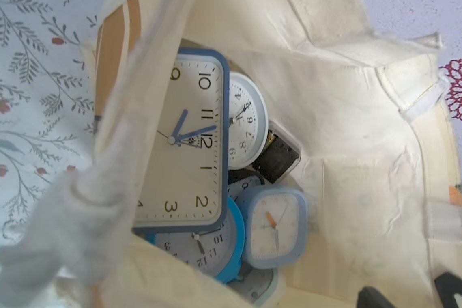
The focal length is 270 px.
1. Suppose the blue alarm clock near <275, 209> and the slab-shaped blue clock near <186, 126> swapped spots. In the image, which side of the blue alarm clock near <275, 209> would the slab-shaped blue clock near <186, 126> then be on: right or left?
right
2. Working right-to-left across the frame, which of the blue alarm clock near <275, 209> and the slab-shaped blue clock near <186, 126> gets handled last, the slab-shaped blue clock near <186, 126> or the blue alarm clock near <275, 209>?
the slab-shaped blue clock
